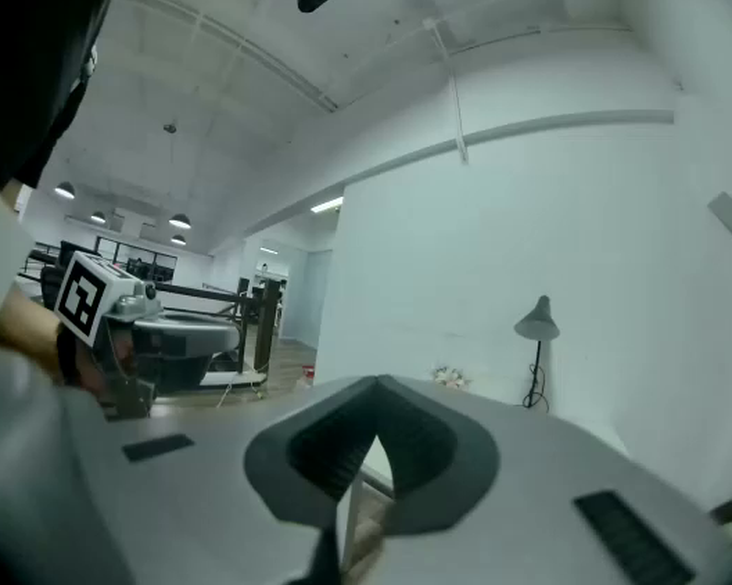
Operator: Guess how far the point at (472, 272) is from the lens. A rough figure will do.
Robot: 92cm
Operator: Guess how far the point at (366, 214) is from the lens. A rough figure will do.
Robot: 147cm
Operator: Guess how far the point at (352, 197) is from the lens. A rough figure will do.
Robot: 162cm
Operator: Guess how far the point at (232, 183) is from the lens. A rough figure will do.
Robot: 412cm
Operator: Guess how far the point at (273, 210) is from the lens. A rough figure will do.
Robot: 261cm
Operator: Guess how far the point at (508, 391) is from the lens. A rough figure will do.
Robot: 74cm
